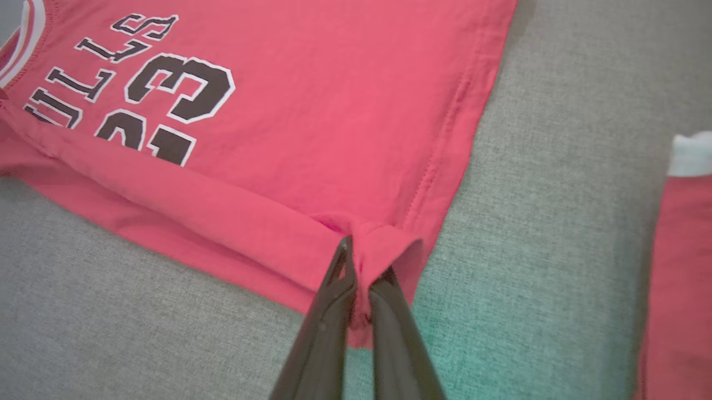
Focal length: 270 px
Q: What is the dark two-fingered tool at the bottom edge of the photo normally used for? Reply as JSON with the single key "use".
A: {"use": "grasping and moving objects"}
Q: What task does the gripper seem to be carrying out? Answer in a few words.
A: Folding a sports jersey
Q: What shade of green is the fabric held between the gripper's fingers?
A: The fabric held by the gripper isn't green; it is pinkish-red.
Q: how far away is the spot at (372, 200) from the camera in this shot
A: 5.0 inches
